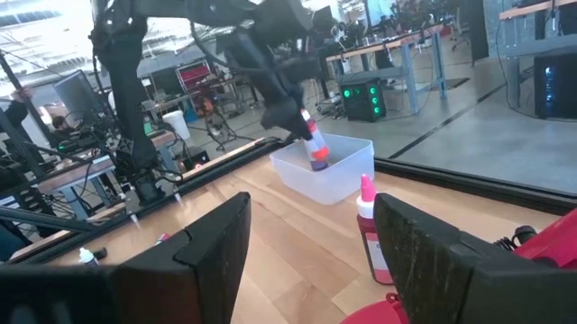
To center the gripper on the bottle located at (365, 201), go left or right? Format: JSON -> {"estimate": "right"}
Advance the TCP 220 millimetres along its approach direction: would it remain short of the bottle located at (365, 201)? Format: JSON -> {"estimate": false}
